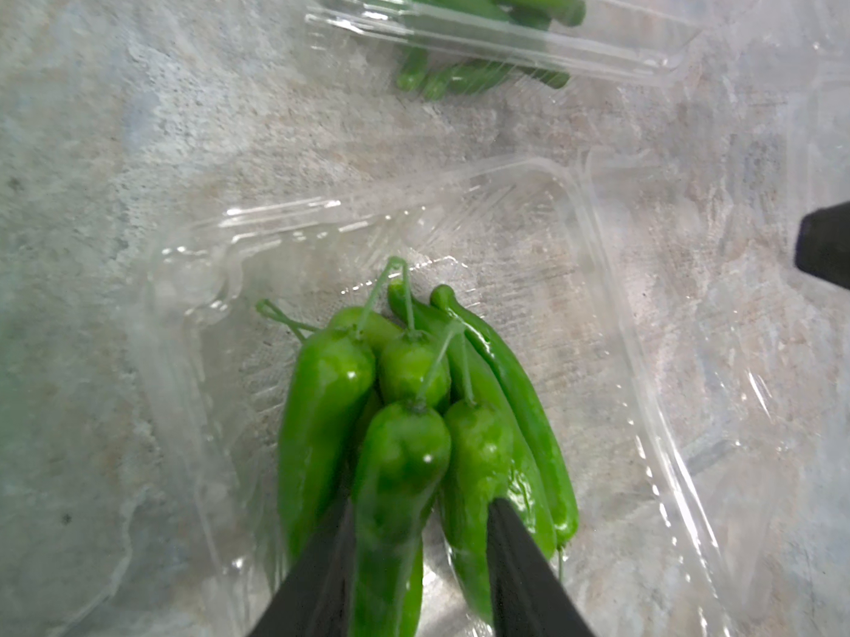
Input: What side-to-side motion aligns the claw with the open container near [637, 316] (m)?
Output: Right by 0.114 m.
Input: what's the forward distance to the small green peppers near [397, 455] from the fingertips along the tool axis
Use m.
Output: 0.010 m.
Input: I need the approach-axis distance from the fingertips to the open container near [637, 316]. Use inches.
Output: 4.8 in.
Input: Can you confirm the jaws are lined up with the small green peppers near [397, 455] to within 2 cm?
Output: Yes.
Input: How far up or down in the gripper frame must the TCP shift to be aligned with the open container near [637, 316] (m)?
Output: Down by 0.024 m.
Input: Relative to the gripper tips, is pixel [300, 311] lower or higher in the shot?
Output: Higher.
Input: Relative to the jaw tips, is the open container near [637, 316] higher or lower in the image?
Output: Higher.
